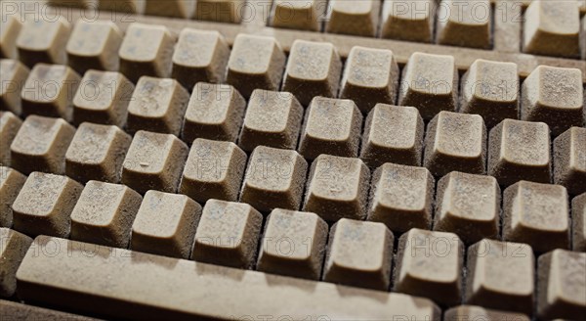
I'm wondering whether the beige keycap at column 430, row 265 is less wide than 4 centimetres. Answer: Yep
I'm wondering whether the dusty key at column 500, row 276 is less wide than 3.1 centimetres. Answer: Yep
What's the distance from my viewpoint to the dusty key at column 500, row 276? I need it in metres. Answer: 0.228
